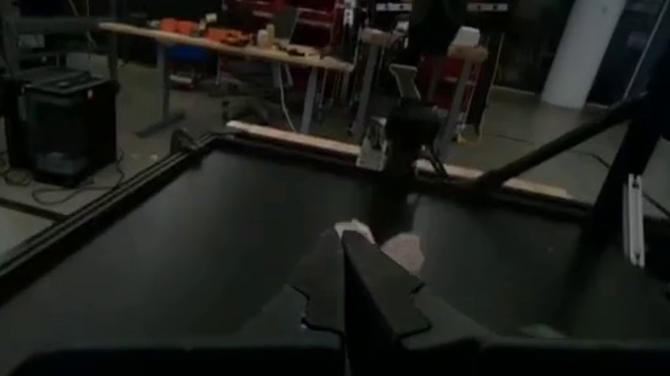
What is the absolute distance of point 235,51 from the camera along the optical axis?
2.86 m

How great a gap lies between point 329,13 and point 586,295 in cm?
385.4

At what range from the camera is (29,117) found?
2.18 meters

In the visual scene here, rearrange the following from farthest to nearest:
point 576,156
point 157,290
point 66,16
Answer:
point 576,156 → point 66,16 → point 157,290

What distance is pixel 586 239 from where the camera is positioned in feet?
2.37

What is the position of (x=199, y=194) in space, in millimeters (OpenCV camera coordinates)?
(-207, 10, 635)

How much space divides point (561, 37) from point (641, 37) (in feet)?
2.99

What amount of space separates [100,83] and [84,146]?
38.0 cm

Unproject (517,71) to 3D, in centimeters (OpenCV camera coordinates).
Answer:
(235.9, -152.2, 563.4)

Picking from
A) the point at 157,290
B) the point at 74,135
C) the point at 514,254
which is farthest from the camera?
the point at 74,135

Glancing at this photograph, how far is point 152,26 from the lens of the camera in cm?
304.9

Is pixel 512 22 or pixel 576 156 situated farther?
pixel 576 156

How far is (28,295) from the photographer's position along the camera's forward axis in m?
0.39

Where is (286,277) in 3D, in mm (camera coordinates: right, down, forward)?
(-57, 103, 489)

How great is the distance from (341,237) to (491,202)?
74.6cm

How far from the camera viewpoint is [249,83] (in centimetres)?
401.9

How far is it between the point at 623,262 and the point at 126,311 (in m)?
0.69

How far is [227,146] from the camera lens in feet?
2.73

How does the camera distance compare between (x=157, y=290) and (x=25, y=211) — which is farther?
(x=25, y=211)

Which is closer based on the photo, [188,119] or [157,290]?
[157,290]

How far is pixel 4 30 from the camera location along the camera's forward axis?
112.81 inches

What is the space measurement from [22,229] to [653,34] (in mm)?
6630

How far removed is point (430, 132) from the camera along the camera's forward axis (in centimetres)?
75.6
